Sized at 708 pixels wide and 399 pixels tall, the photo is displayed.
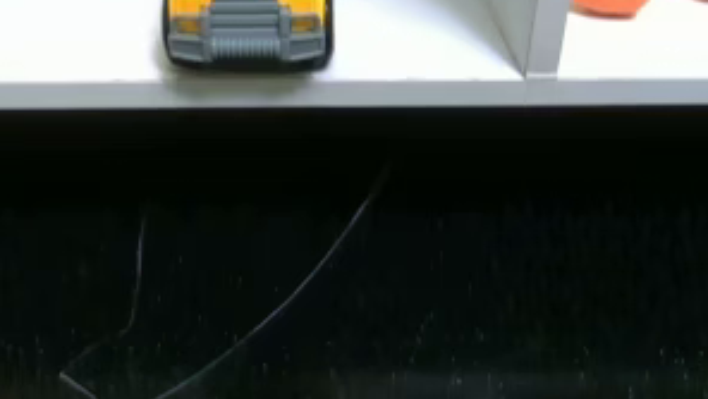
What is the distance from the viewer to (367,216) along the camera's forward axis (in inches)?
14.82

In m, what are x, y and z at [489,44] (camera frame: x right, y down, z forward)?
(0.055, -0.064, 0.319)

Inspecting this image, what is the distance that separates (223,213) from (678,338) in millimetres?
206

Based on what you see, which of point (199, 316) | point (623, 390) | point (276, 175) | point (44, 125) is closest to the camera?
point (623, 390)

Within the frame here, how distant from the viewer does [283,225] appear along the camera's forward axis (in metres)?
0.37

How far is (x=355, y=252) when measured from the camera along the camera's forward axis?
354 millimetres

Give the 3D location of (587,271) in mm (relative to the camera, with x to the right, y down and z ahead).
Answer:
(102, 31, 348)

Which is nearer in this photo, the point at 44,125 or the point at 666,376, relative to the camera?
the point at 666,376

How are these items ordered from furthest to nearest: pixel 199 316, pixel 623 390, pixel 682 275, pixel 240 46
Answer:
1. pixel 682 275
2. pixel 199 316
3. pixel 623 390
4. pixel 240 46

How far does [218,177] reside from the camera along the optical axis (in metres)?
0.40

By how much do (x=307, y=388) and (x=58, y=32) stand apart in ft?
0.59

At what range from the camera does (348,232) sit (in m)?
0.37

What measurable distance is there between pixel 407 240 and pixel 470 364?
0.251 feet

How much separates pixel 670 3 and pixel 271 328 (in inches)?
8.90

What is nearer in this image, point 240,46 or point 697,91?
point 240,46

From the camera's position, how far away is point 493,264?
351 mm

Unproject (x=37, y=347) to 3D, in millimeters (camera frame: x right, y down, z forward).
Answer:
(-126, 59, 302)

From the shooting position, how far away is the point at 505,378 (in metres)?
0.30

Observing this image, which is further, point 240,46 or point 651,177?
point 651,177

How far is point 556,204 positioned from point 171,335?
19.6 cm

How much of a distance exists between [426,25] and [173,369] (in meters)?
0.18

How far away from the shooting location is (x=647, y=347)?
1.026ft

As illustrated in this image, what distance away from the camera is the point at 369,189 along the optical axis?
0.39 meters
